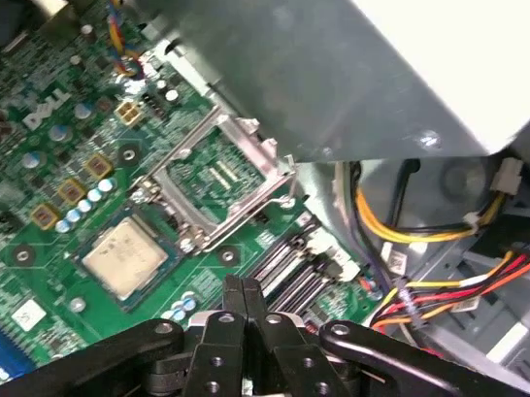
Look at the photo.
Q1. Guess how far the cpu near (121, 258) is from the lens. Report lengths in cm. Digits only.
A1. 19.7

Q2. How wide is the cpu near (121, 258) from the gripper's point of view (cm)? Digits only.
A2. 3.3

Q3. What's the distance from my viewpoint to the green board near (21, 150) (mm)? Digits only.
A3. 198

